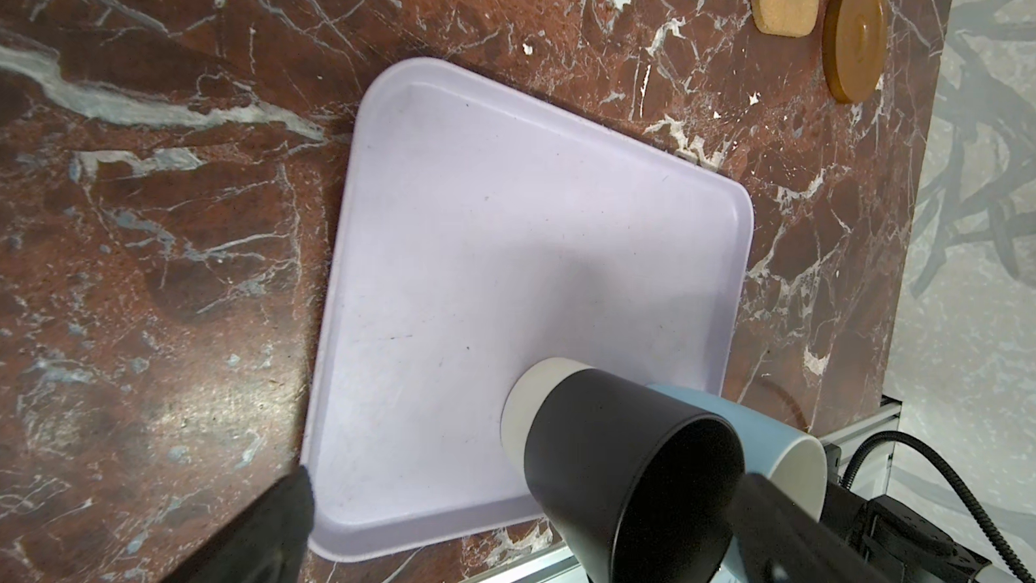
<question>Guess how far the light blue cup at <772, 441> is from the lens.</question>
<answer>9 inches</answer>
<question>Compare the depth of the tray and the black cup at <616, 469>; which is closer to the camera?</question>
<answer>the black cup</answer>
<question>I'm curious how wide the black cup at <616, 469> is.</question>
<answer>4 inches</answer>
